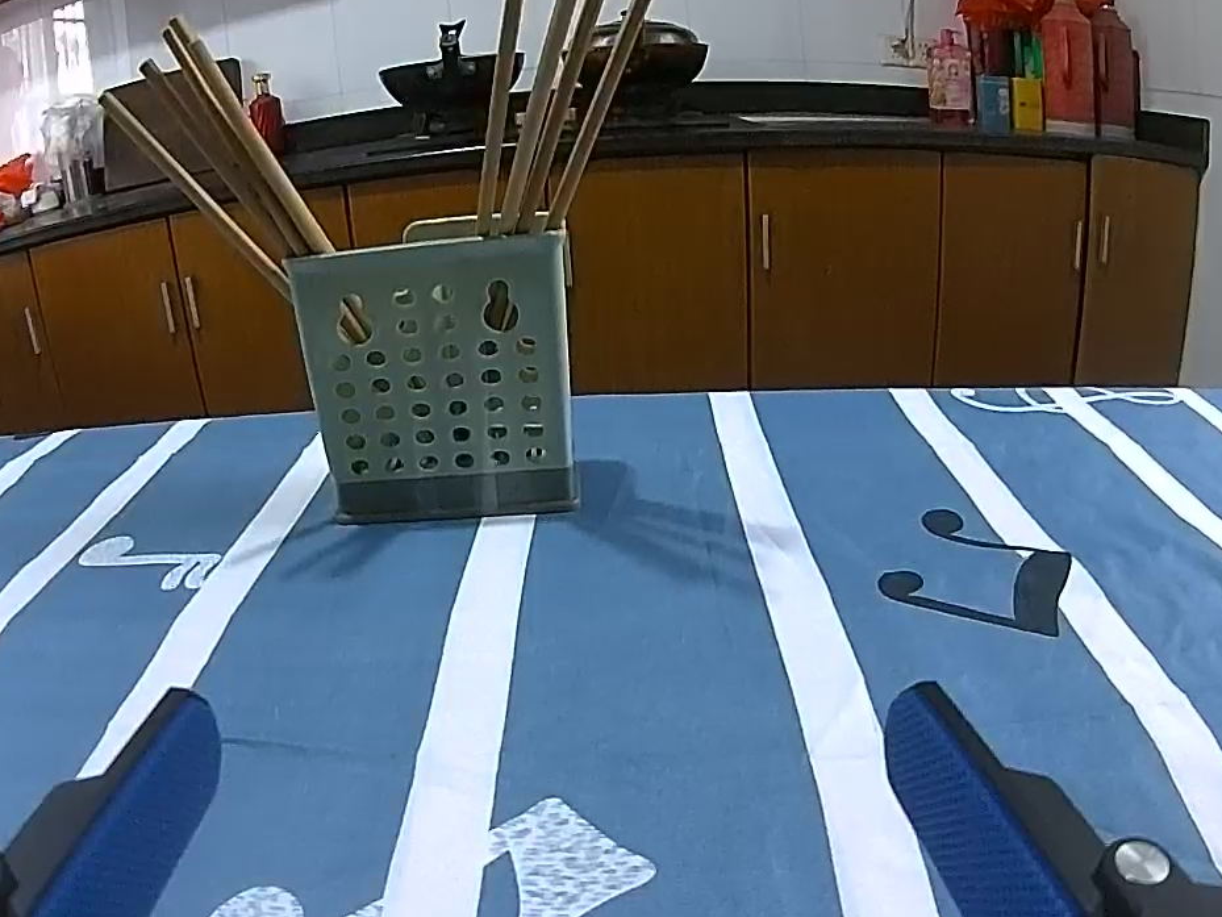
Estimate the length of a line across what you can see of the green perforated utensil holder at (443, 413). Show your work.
Real size ≈ 12.8 cm
Opposite edges: (309, 377), (567, 363)
Apparent size = √((567 − 309)² + (377 − 363)²) = 258 px
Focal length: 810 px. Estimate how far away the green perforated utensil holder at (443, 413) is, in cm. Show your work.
Depth = focal length × real size ÷ apparent size = 810 × 12.8 ÷ 258 = 40.2 cm
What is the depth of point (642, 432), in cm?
50.5
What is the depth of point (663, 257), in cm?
150.6
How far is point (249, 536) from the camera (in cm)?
41.5
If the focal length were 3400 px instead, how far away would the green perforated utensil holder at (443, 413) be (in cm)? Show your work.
Depth = focal length × real size ÷ apparent size = 3400 × 12.8 ÷ 258 = 168.7 cm
